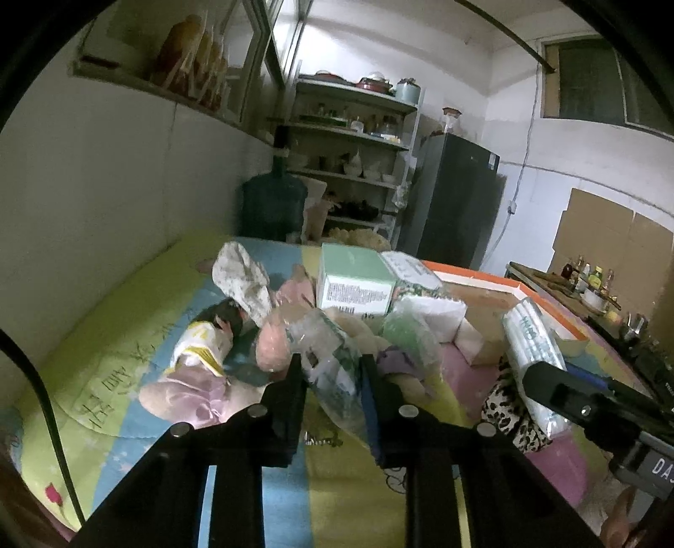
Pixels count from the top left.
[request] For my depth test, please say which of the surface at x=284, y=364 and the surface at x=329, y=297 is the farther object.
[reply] The surface at x=329, y=297.
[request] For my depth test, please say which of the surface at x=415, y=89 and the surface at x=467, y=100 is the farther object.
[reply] The surface at x=467, y=100.
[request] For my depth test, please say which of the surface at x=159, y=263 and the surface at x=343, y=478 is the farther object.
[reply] The surface at x=159, y=263.
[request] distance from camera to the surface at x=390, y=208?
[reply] Around 213.0 cm.
